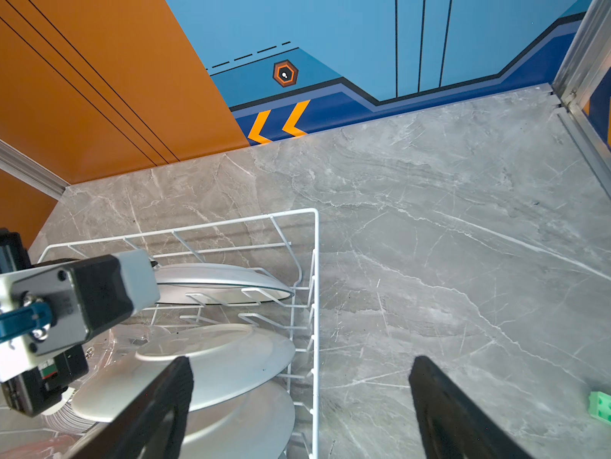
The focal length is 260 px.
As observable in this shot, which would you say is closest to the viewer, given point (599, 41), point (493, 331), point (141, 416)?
point (141, 416)

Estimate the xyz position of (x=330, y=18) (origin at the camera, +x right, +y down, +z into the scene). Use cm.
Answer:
(3.7, -29.5, 37.6)

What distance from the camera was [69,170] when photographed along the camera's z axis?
0.70 metres

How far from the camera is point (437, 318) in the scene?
0.998 ft

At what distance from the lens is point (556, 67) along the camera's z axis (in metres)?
0.41

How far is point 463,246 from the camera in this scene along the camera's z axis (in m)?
0.33

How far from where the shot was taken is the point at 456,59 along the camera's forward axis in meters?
0.41

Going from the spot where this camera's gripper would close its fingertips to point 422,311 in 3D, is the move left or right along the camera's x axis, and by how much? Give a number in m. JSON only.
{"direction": "right", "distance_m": 0.142}

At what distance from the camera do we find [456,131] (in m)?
0.42

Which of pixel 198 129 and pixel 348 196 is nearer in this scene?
pixel 348 196

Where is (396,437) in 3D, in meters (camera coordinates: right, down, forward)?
(0.093, 0.198, 0.268)

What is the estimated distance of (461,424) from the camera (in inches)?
2.74

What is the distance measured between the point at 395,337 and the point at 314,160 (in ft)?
1.02

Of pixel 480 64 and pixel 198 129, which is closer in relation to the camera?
pixel 480 64

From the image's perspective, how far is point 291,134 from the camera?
55.8 cm

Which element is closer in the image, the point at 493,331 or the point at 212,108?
the point at 493,331

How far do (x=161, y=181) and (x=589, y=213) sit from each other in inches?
29.18

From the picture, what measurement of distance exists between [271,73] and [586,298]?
20.28 inches

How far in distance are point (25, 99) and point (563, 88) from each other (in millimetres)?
1006

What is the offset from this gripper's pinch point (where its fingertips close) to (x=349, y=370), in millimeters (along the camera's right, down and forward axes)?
(53, 107, 212)

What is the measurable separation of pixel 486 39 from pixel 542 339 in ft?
1.31

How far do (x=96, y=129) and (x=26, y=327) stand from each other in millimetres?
632

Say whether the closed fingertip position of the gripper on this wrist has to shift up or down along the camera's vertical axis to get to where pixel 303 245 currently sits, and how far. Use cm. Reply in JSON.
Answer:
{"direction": "up", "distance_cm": 2.5}

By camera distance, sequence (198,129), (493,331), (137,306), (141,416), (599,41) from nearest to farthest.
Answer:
(141,416)
(137,306)
(493,331)
(599,41)
(198,129)

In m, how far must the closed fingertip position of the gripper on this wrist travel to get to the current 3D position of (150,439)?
0.05

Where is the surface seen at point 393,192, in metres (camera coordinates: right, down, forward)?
(0.137, -0.055, 0.401)

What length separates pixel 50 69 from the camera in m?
0.47
